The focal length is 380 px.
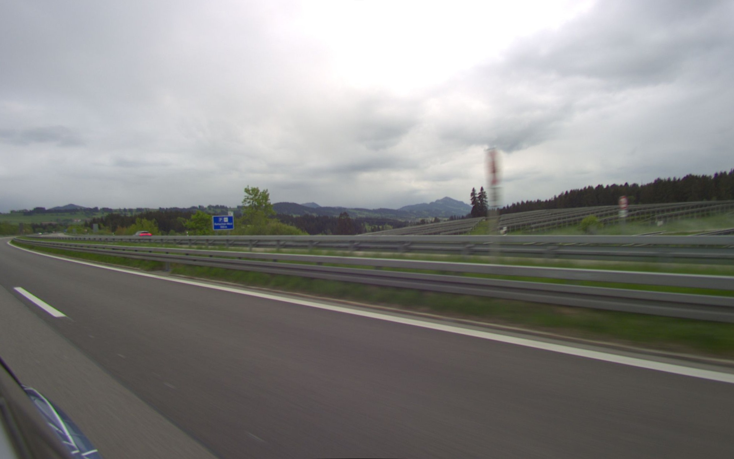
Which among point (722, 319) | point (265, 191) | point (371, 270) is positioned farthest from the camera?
point (265, 191)

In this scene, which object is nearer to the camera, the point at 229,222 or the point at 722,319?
the point at 722,319

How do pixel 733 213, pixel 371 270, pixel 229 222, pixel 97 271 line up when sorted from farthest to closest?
1. pixel 733 213
2. pixel 229 222
3. pixel 97 271
4. pixel 371 270

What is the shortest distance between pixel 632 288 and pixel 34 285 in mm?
15323

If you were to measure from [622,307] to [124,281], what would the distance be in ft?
46.0

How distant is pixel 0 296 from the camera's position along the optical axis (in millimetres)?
9645

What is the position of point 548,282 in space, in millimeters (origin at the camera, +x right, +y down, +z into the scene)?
(3288, 928, 6693)

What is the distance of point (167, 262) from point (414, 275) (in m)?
12.1

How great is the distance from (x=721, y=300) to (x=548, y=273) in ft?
6.66

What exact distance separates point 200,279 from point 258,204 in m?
55.0

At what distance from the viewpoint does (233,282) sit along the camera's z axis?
453 inches

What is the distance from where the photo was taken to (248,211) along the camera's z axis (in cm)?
6530

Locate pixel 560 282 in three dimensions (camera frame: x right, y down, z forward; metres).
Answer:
(3.02, 0.81, 5.79)

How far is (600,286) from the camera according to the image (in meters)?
5.38

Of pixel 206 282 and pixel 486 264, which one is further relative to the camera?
pixel 206 282

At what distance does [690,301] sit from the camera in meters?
4.84

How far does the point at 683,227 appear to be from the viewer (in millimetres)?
75951

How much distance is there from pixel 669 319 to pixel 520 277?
84.0 inches

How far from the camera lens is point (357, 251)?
12.5 m

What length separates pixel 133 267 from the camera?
17286 mm

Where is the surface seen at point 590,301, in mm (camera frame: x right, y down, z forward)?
(3308, 1022, 5500)

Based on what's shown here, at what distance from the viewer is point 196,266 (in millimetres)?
14083

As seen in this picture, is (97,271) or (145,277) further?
(97,271)
